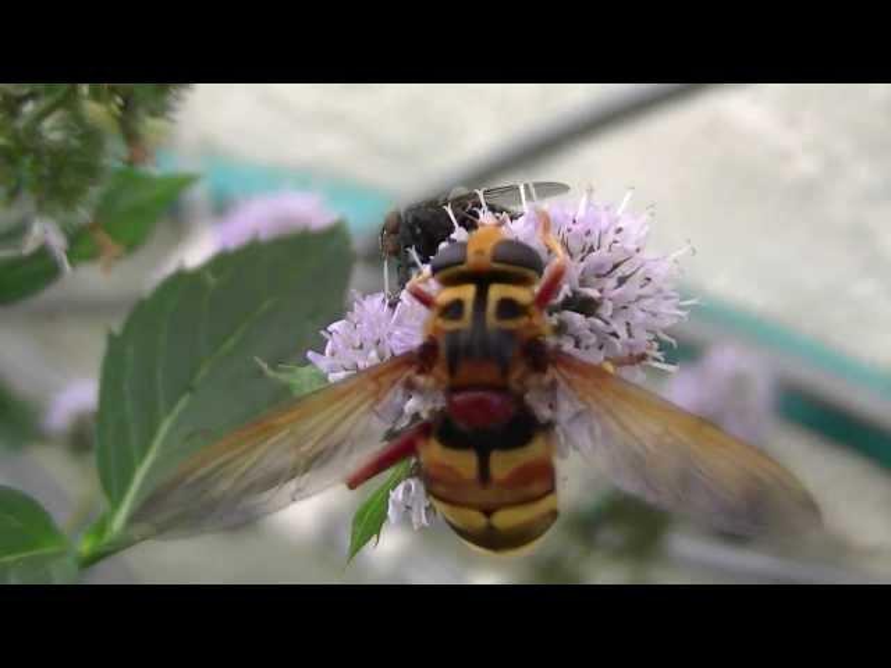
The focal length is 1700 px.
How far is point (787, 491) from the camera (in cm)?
9.3
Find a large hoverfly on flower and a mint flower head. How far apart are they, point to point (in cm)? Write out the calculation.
Large hoverfly on flower: at (483, 420), depth ≈ 10.1 cm
Mint flower head: at (581, 319), depth ≈ 10.9 cm
Gap across the image ≈ 0.9 cm
Depth gap = 10.9 − 10.1 = 0.8 cm
Straight-line distance = √(gap across the image² + depth gap²) = √(0.9² + 0.8²) = 1.2 cm
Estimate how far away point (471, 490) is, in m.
0.100
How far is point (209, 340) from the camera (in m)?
0.132
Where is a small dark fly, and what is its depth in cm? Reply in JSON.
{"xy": [442, 226], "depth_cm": 11.8}
